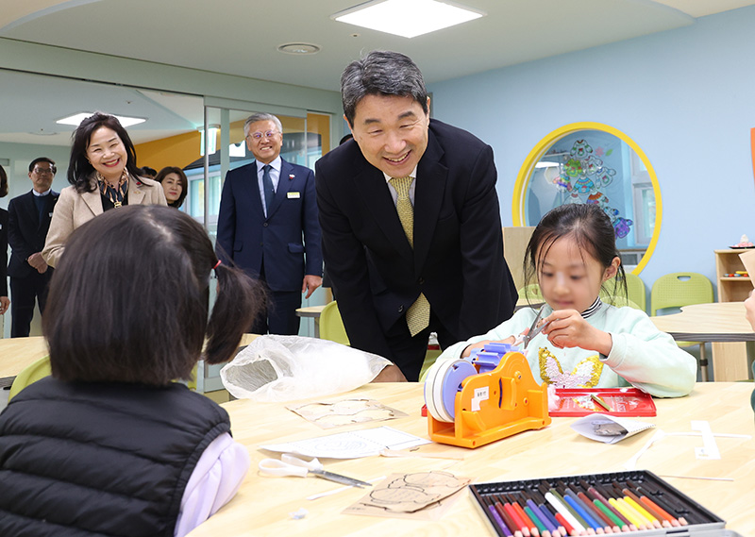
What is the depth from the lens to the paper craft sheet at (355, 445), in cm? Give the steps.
Opposite edges: (260, 448), (429, 441)
Actual span parallel to the image plane ≈ 26.6 cm
Span in the image = sqrt((429 - 260)^2 + (448 - 441)^2) = 169 px
Focal length ≈ 700 px
Depth = focal length * actual span / span in the image = 700 * 26.6 / 169 = 110.2 cm
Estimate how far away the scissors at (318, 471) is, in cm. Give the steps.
Opposite edges: (258, 468), (370, 484)
Actual span parallel to the image plane ≈ 15.6 cm
Span in the image = sqrt((370 - 258)^2 + (484 - 468)^2) = 113 px
Depth = focal length * actual span / span in the image = 700 * 15.6 / 113 = 96.6 cm
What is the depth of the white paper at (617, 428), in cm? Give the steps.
Opposite edges: (571, 427), (653, 424)
Actual span parallel to the image plane ≈ 13.0 cm
Span in the image = sqrt((653 - 571)^2 + (427 - 424)^2) = 82 px
Depth = focal length * actual span / span in the image = 700 * 13.0 / 82 = 111.0 cm
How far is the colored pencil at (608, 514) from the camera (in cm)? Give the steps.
Opposite edges: (593, 499), (622, 526)
Actual span parallel to the image plane ≈ 4.1 cm
Span in the image = sqrt((622 - 593)^2 + (526 - 499)^2) = 40 px
Depth = focal length * actual span / span in the image = 700 * 4.1 / 40 = 71.7 cm
